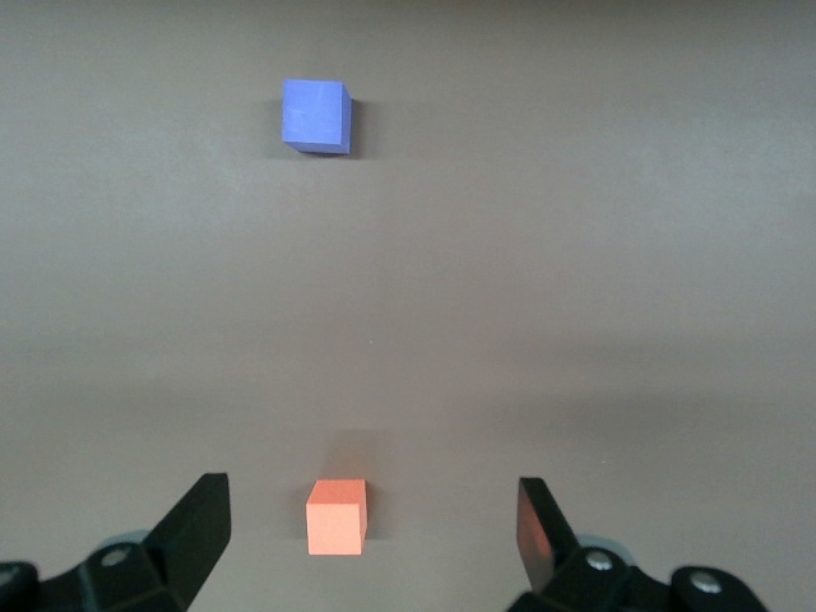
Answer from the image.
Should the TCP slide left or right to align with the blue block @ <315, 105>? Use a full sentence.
In this image, the blue block @ <315, 105> sits on the gripper's left.
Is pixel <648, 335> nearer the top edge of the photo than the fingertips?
Yes.
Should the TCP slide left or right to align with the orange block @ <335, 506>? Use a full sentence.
In this image, the orange block @ <335, 506> sits on the gripper's left.
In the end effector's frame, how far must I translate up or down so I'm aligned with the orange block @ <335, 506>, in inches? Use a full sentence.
For the arm to point straight at the orange block @ <335, 506>, its up/down shift in gripper coordinates is 8.3 inches down.
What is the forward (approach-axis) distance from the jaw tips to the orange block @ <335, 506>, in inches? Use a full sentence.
In the gripper's forward direction, the gap from the tips to the orange block @ <335, 506> measures 14.7 inches.
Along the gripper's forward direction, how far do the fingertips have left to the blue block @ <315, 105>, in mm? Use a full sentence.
The along-axis distance from the fingertips to the blue block @ <315, 105> works out to 352 millimeters.
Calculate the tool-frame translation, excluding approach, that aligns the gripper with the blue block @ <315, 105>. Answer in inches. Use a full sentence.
Aligning the claw with the blue block @ <315, 105> in gripper coordinates takes 3.2 inches left and 8.7 inches up.
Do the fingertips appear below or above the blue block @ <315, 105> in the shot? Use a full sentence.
In the shot, the fingertips are below the blue block @ <315, 105>.
